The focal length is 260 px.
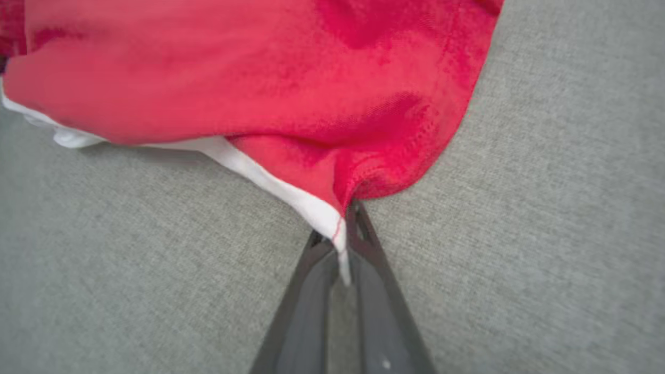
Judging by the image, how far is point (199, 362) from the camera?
9.3 cm

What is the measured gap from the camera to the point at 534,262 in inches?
3.40

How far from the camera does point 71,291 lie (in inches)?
4.53

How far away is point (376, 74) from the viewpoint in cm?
11.0

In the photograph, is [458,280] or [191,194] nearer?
[458,280]

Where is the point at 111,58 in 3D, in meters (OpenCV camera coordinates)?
(-0.105, -0.062, 0.121)

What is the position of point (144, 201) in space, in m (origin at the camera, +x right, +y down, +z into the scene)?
(-0.089, 0.007, 0.122)

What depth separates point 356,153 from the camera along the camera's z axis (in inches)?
4.06

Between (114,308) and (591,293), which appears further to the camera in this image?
(114,308)

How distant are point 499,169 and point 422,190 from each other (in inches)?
1.22

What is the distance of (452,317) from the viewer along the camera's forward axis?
0.276 ft

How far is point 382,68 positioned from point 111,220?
0.144m

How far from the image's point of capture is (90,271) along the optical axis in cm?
11.6

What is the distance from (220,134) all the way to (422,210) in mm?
83

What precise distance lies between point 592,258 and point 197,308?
14.1cm

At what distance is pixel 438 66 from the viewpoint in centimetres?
11.2

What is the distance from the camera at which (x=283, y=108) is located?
0.104 metres

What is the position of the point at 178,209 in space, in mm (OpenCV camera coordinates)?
(-69, 10, 117)

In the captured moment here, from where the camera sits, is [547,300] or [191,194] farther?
[191,194]

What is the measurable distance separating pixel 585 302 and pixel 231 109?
14.0cm
